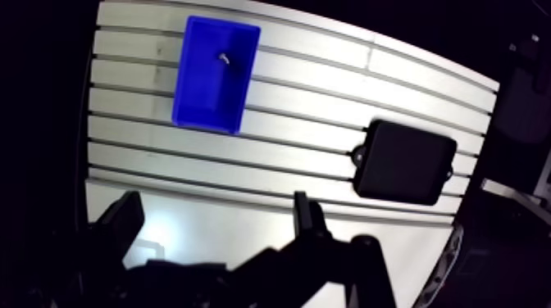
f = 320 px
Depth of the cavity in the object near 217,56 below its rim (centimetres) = 7.1
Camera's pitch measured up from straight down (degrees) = 19
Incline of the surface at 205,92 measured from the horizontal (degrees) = 3
